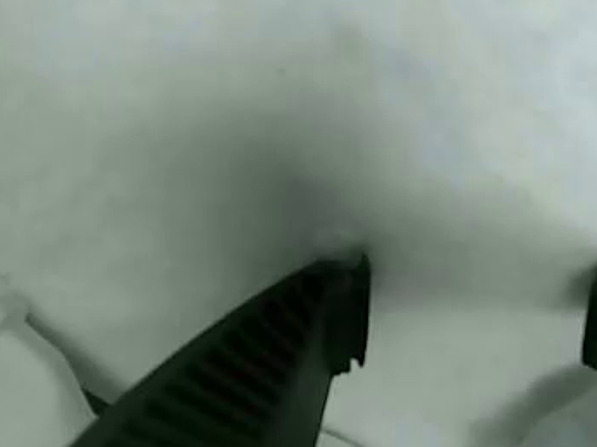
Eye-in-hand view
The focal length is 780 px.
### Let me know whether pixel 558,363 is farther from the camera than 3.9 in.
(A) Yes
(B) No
A

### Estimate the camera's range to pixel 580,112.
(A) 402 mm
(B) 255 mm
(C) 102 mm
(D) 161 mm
C

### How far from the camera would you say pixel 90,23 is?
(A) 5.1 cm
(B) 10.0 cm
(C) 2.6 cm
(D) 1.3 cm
B

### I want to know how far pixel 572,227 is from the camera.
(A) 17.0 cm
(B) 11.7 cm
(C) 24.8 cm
B

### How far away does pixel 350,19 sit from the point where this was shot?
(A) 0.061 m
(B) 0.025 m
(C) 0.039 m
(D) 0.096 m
D

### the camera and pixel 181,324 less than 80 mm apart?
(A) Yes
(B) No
B

